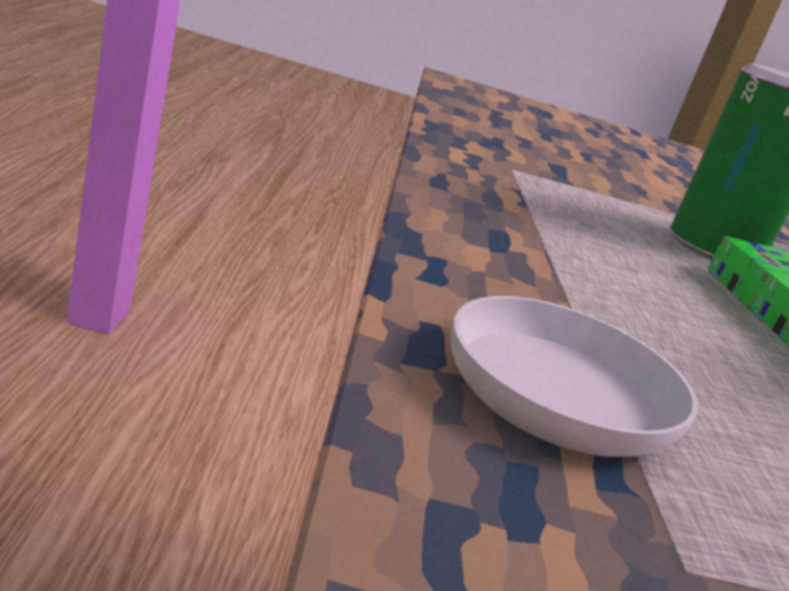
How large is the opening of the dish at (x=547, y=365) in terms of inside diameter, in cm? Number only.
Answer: 9.4
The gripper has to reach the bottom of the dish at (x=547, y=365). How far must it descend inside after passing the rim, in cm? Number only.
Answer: 1.5
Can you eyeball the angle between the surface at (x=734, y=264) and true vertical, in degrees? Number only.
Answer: 0
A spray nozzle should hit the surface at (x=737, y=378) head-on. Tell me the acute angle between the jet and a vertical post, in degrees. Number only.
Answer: 0
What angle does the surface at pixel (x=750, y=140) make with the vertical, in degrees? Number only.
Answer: 0
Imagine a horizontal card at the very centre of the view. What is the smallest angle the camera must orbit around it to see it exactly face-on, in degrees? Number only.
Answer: 66
